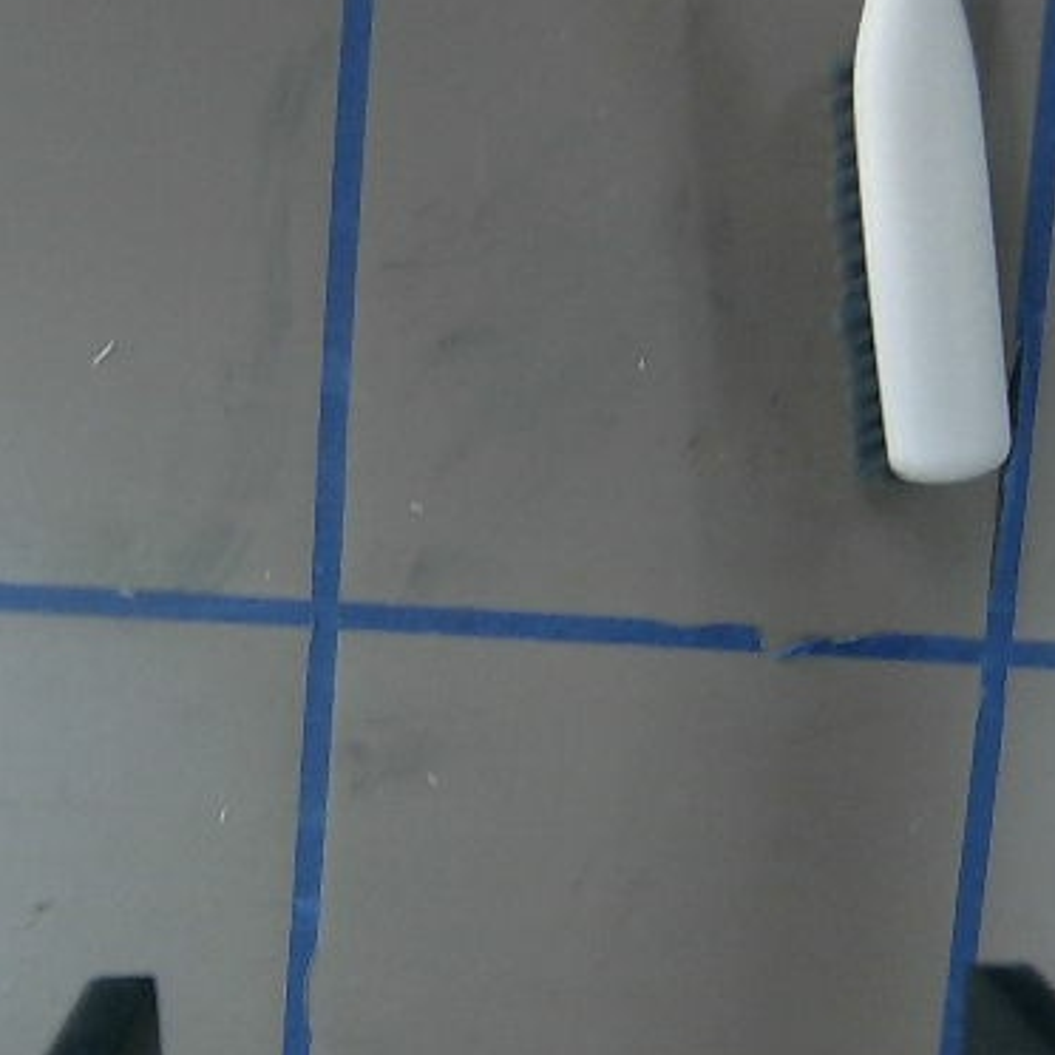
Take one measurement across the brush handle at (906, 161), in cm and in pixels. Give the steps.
Actual size ≈ 3.5 cm
Endpoints: (860, 166), (984, 155)
Apparent size = √((984 - 860)² + (166 - 155)²) = 124 px
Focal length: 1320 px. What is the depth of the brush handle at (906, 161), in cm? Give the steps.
Distance = focal length · actual size / apparent size = 1320 · 3.5 / 124 = 37.3 cm
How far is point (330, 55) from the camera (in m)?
0.44
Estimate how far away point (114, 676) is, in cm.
45.8
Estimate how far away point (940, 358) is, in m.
0.39
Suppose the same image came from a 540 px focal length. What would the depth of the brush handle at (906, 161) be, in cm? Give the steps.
Distance = focal length · actual size / apparent size = 540 · 3.5 / 124 = 15.2 cm
